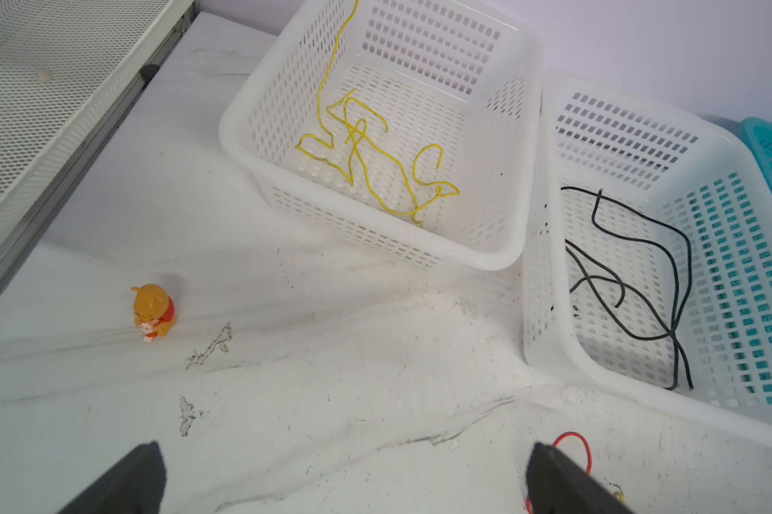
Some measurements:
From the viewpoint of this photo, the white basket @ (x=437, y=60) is 0.502 meters away.
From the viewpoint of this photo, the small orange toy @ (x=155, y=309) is 0.289 meters away.
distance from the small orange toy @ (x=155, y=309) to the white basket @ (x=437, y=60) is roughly 0.448 meters
